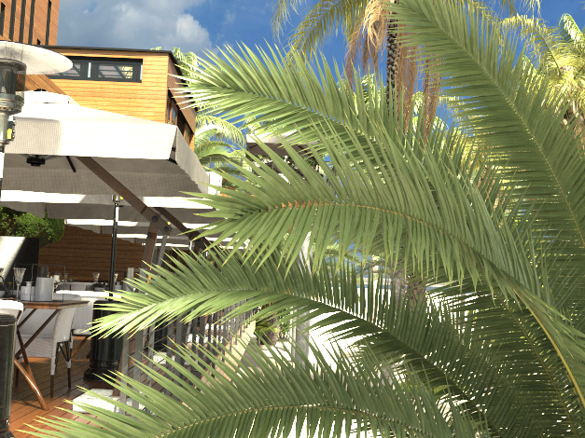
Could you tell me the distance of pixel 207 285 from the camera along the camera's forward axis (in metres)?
3.98

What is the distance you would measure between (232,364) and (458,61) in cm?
220

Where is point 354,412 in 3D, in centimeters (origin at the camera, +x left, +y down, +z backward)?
(-21, 66, -285)

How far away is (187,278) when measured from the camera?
4024mm

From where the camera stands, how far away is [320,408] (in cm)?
282

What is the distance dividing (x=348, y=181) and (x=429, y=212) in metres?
0.37

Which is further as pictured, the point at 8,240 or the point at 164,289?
the point at 8,240

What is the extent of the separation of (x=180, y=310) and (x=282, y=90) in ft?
3.67

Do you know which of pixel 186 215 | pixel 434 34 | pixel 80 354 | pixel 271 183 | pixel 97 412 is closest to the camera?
pixel 271 183

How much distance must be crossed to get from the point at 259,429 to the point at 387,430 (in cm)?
47

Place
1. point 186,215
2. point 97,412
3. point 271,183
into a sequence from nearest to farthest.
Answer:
point 271,183 < point 97,412 < point 186,215

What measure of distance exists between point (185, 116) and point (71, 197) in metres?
18.9

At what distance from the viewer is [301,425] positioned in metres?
2.67

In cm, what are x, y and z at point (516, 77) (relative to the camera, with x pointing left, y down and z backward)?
(-109, -69, -400)

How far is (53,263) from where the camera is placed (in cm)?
2196

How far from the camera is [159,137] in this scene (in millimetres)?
5009

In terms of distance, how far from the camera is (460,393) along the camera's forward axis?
3644 millimetres

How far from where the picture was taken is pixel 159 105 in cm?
2233

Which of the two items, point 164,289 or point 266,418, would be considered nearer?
point 266,418

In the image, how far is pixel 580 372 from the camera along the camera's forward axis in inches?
113

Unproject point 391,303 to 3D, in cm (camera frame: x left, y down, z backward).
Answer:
(-46, 39, -385)

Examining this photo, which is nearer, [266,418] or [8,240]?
[266,418]

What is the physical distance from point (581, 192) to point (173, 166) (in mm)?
4222
